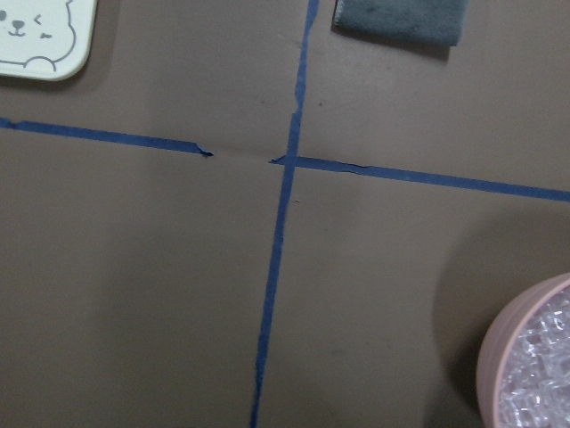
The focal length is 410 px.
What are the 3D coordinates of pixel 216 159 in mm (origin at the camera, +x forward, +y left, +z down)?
(389, 65, -50)

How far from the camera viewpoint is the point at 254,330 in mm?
382

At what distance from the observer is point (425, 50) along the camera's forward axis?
397 millimetres

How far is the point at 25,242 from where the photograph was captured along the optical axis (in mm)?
382

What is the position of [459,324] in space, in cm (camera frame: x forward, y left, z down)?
(38.6, -16.2, 10.4)

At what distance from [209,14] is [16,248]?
11.23 inches

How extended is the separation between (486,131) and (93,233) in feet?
1.261

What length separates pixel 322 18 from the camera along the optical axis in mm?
397

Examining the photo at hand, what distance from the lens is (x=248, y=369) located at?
380mm

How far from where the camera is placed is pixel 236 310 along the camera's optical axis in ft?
1.256

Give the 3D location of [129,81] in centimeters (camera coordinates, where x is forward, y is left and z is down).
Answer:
(39.1, 14.9, -12.4)

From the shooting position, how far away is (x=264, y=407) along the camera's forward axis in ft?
1.244

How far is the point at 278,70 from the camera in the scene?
39.4cm

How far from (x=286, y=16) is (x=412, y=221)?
0.231 metres

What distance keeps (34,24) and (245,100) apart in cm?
21.5

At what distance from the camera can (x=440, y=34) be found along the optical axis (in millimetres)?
378

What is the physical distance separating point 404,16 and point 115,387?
434 millimetres

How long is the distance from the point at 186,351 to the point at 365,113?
279 millimetres
